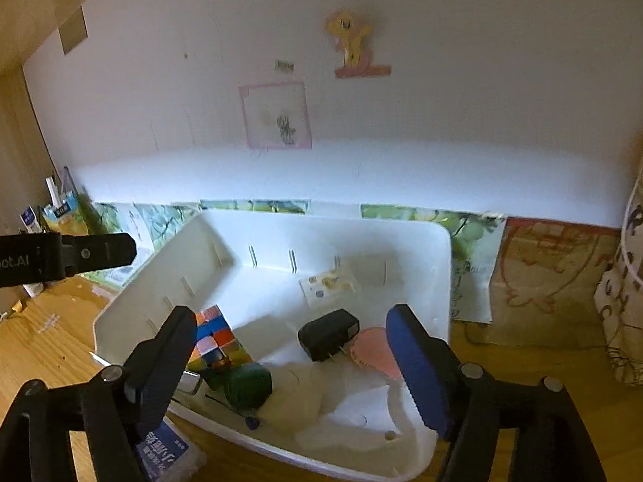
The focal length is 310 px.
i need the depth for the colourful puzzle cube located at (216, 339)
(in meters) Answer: 0.262 meters
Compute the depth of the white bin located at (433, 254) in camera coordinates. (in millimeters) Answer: 296 millimeters
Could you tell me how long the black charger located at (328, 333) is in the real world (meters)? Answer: 0.061 meters
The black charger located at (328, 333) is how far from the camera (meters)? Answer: 0.284 meters
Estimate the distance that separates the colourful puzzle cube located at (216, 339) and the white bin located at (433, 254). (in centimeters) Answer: 23.0 centimeters
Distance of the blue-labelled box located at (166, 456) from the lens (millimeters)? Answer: 185 millimeters
